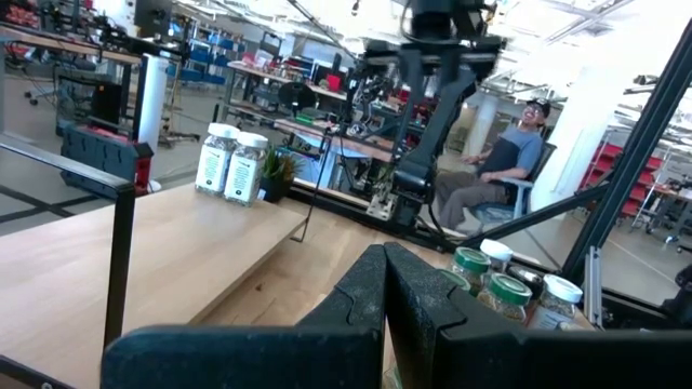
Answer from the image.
Prompt: Tell me the depth offset from point column 41, row 188 to point column 17, row 67. Use m.
Response: 0.72 metres

Prompt: For this image, is point column 600, row 40 less than 2 metres away from the camera?
Response: no

Prompt: Is it point column 10, row 164 or point column 123, row 84 that's farther from the camera?
Response: point column 123, row 84

Prompt: Work out how far point column 158, row 67 is from the camera's viewpoint. Use m.
Response: 2.74 metres

Prompt: point column 102, row 303 further than 0.6 metres from cam
Response: no

Prompt: distance from point column 123, row 84 to point column 10, row 164? Use m.
Response: 1.16 metres

